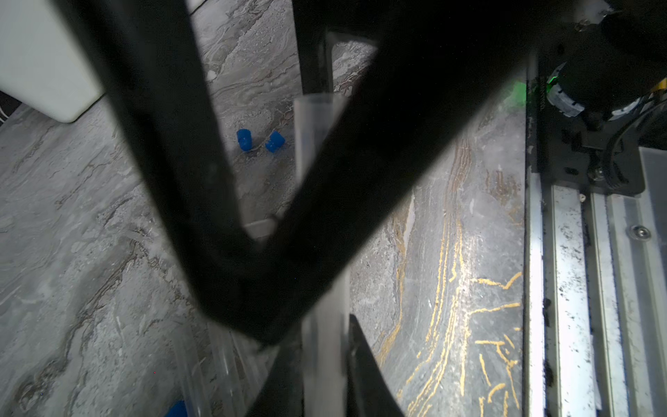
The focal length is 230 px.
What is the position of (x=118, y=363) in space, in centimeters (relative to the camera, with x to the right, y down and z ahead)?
(-18.7, 13.9, 20.8)

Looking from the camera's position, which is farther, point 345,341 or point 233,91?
point 233,91

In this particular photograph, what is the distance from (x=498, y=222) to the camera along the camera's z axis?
21.0 cm

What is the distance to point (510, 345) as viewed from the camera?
176 millimetres

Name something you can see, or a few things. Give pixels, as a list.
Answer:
- clear test tube [312, 145]

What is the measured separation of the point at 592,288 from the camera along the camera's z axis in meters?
0.183

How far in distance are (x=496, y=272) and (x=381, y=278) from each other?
0.095 m

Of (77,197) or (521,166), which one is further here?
(77,197)

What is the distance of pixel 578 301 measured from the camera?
0.181 meters

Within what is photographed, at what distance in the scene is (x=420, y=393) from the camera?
17.2cm

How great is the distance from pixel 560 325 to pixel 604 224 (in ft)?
0.306

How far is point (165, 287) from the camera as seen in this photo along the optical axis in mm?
228

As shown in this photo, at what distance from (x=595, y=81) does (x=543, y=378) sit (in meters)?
0.236

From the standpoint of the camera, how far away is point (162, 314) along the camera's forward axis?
0.219m

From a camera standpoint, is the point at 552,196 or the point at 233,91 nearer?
the point at 552,196

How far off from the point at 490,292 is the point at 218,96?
36.7 cm

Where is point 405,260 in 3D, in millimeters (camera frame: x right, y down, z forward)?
(68, 53, 208)

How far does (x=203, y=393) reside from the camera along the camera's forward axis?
7.49 inches
